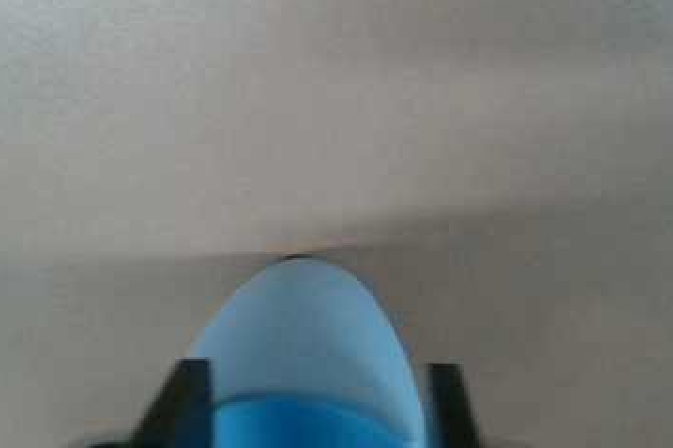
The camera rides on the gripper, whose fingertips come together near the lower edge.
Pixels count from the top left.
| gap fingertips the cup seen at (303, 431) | 6 millimeters |
